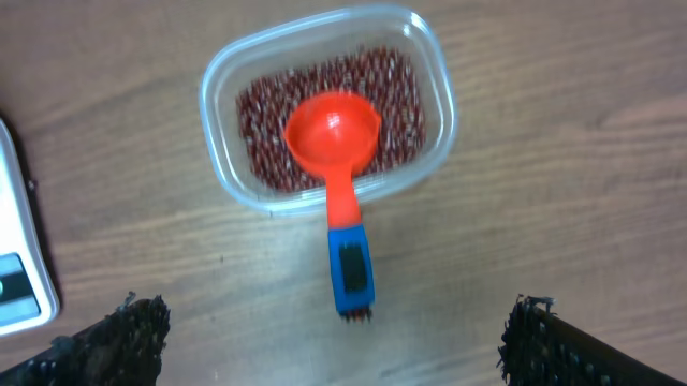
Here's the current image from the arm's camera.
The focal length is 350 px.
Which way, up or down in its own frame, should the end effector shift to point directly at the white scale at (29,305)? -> down
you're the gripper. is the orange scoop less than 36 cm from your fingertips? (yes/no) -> yes
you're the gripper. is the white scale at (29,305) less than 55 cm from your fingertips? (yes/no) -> yes
